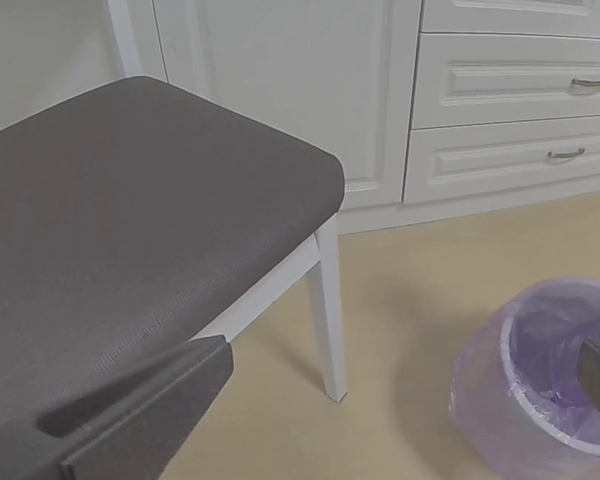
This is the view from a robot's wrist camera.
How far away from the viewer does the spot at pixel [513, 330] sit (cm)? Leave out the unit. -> 40.0
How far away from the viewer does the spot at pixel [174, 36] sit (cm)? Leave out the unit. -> 51.6
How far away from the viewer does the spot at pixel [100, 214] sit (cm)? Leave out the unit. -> 28.0
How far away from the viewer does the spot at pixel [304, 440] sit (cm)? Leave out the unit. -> 56.7
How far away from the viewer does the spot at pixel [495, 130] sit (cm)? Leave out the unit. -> 66.7
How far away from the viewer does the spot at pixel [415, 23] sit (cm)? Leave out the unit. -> 51.1
